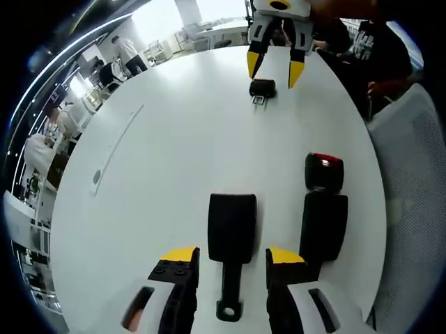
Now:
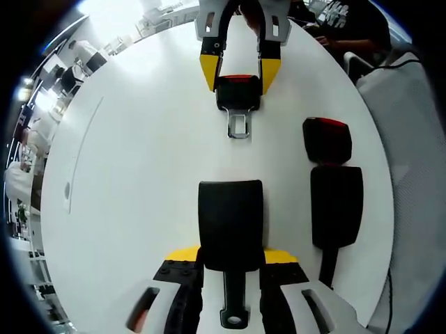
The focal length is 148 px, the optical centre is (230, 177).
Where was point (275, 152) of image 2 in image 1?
[280, 180]
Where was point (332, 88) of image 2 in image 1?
[341, 127]
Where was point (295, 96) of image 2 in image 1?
[306, 135]
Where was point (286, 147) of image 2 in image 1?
[290, 177]
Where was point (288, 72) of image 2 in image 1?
[304, 112]
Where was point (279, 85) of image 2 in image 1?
[294, 124]
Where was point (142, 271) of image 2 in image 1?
[153, 256]
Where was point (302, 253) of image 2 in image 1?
hidden
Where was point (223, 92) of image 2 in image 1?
moved
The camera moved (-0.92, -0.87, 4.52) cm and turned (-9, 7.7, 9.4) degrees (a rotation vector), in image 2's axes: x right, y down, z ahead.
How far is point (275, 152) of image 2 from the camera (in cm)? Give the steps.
In image 1: (280, 180)
Lens distortion: small
Without the rotation = (280, 180) rotated by (9, -7.7, -9.4) degrees = (257, 151)
Disparity in x = 257 - 275 = -18 px
Pixels from centre = 257 - 230 = 27 px
Depth = (focal length × move right - pixels from centre × move ahead) / disparity = (148 × (-0.92) - 27 × 4.52) / (-18) = (-136.16 - 122.04) / (-18) = -258.2 / (-18) = 14.3 cm
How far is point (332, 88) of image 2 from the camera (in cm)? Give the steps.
In image 1: (341, 127)
Lens distortion: too large to triangulate
Depth by eye ≈ 16.6 cm
